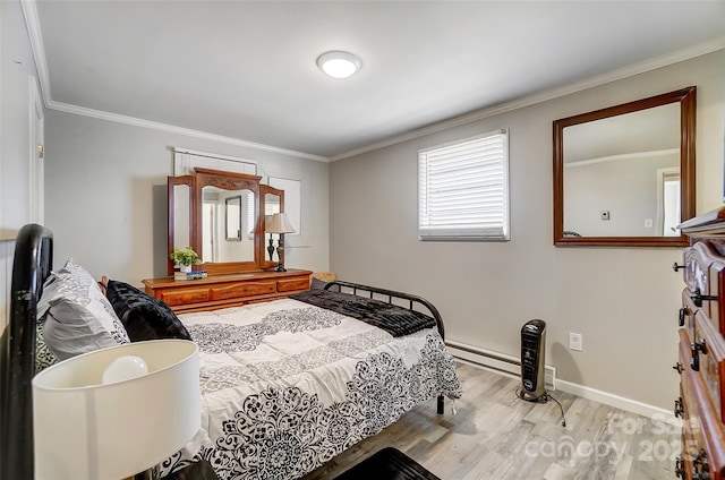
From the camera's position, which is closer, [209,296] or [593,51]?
[593,51]

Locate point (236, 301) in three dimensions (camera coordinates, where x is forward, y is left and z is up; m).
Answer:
(3.33, 1.35, -0.66)

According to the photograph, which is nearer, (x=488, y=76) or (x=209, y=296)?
(x=488, y=76)

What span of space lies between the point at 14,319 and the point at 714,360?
1365 millimetres

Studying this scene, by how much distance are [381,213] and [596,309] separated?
7.93 ft

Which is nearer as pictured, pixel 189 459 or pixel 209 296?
pixel 189 459

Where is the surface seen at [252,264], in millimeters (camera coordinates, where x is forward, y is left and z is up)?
(3887, 1372, -303)

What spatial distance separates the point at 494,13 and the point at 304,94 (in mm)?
1528

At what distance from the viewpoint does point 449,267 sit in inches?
130

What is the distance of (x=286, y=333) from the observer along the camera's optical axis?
188 centimetres

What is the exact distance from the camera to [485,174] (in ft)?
9.91

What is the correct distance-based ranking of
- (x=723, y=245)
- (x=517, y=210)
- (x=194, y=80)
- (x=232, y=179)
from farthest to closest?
(x=232, y=179) → (x=517, y=210) → (x=194, y=80) → (x=723, y=245)

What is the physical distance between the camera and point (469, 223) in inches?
124

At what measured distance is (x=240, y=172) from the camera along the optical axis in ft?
12.7

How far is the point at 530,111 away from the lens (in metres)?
2.72

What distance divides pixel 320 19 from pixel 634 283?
8.84 feet

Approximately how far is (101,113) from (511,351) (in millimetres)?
4414

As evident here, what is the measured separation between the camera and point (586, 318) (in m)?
2.43

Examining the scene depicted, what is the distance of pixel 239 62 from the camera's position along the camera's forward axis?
213 cm

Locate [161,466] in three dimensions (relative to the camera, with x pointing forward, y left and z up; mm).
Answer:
(1016, 653, -737)

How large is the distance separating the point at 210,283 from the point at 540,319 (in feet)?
10.1

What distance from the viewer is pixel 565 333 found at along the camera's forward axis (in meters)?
2.54

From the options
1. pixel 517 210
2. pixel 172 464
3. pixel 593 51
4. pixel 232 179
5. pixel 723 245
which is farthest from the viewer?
pixel 232 179
